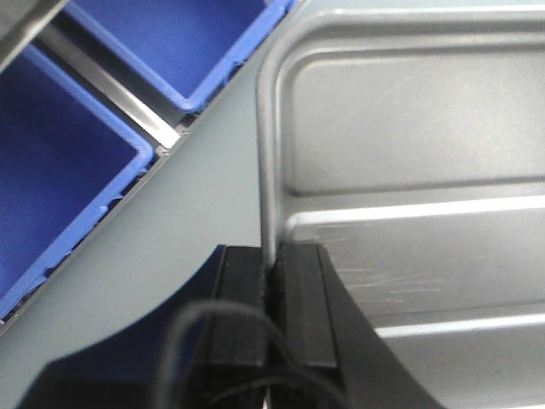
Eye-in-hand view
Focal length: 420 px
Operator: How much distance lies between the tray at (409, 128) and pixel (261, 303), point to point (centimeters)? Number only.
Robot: 8.5
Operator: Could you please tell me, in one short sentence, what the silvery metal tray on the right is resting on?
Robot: The metal tray is on a plain, pale grey-green surface.
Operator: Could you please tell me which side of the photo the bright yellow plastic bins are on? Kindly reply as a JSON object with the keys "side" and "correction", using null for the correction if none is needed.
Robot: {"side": "left", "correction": "The plastic bins are blue, not yellow."}
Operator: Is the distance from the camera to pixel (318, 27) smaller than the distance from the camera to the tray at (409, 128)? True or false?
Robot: True
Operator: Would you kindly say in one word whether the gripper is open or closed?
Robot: Closed
